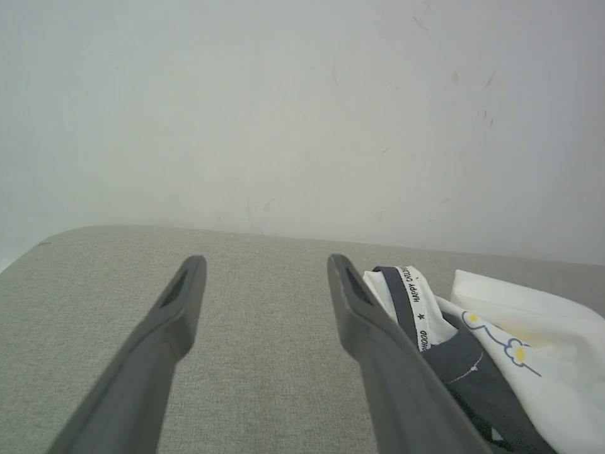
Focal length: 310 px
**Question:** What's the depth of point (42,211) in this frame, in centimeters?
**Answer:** 53.9

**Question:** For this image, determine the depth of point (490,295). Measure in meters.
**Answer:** 0.269

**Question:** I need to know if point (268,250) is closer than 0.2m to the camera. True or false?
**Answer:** False.

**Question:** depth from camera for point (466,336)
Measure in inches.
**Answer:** 8.6

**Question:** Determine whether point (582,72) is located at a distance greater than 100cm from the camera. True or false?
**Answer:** False.

